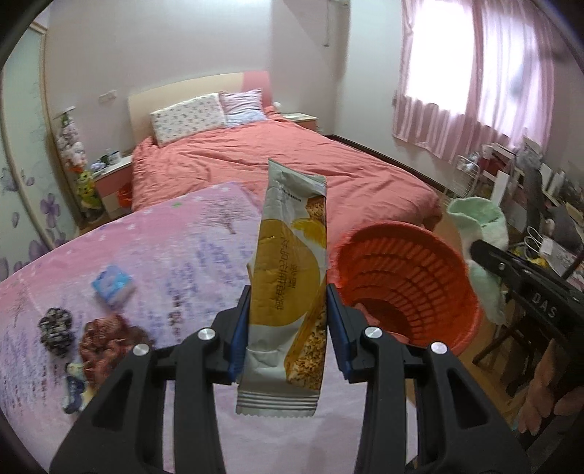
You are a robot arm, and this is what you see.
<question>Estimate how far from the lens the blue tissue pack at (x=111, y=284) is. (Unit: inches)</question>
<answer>9.5 in, roughly.</answer>
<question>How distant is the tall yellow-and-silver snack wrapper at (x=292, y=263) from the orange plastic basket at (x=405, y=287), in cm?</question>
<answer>Close to 45.4 cm.</answer>
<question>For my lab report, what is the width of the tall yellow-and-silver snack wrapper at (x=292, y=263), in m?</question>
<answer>roughly 0.036 m</answer>
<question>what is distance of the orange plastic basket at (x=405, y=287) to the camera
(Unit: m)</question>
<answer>Looks like 0.461 m.</answer>
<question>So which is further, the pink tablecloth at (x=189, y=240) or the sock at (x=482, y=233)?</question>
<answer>It's the pink tablecloth.</answer>
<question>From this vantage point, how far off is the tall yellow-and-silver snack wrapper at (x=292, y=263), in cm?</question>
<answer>Roughly 10.7 cm.</answer>
